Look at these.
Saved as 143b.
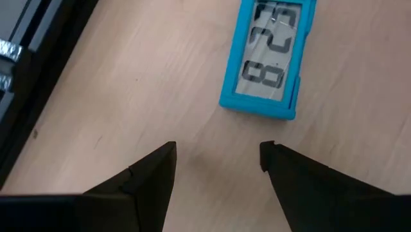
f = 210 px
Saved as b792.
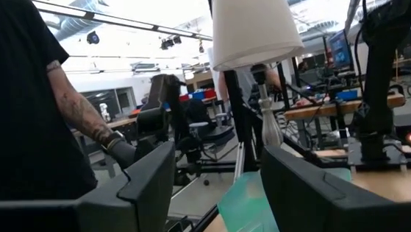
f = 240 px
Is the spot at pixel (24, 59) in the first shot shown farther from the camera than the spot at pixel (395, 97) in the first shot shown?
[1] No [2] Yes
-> 2
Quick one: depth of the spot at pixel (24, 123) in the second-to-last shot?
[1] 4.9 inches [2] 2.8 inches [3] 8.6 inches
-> 1
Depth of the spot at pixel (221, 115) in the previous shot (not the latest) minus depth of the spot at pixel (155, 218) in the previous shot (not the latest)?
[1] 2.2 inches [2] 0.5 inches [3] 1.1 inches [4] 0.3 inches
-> 3
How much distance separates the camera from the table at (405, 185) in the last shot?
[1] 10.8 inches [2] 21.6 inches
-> 2
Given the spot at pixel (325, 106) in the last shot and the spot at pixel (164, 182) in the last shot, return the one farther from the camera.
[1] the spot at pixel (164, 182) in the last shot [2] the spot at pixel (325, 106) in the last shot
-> 2
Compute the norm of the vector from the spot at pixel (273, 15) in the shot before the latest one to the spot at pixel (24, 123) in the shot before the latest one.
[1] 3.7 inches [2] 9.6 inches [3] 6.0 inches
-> 3
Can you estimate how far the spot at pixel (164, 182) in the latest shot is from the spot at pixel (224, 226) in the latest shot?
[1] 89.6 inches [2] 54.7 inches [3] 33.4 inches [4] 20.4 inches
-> 4
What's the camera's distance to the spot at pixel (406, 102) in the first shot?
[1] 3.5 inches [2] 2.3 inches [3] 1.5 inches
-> 1
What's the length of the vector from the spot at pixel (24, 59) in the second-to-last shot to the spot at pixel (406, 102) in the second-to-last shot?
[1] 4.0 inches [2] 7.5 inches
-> 2
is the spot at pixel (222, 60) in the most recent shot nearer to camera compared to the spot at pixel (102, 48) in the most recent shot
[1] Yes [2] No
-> 1
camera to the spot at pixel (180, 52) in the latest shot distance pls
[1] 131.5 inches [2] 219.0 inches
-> 2
